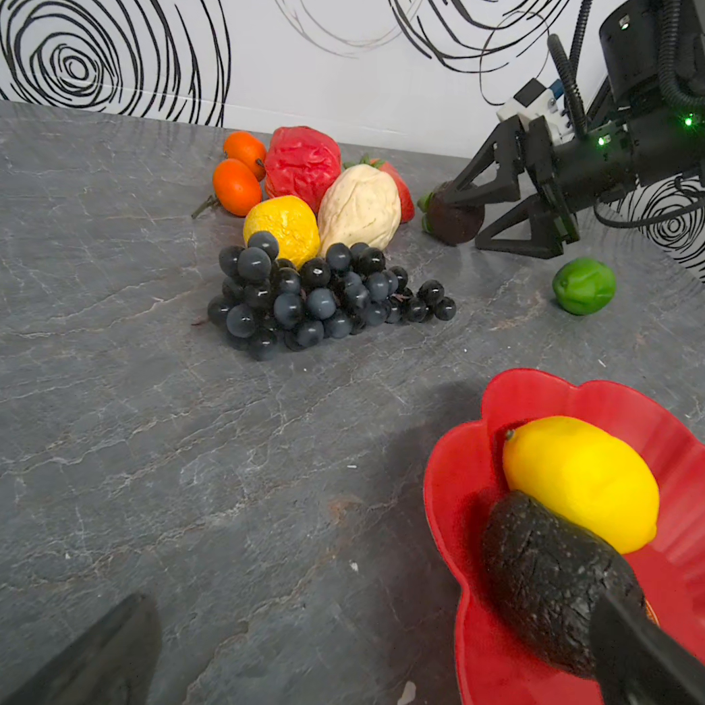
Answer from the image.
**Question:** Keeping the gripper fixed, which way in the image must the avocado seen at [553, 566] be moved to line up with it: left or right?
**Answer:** Left.

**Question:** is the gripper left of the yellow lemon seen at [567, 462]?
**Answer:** Yes.

